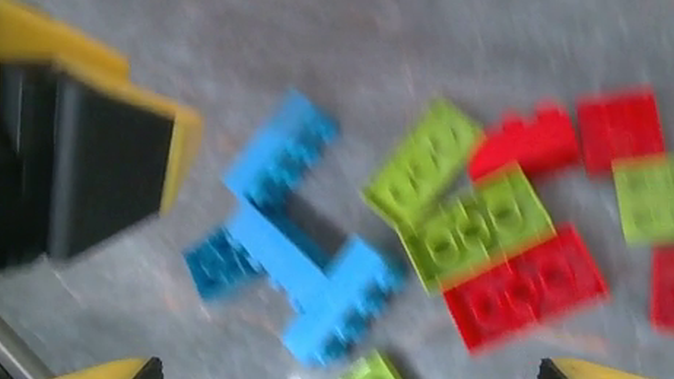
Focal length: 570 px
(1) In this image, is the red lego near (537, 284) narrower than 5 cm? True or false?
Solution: true
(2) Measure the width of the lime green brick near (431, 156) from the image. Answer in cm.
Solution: approx. 3.3 cm
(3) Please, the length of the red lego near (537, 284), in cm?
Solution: approx. 6.4 cm
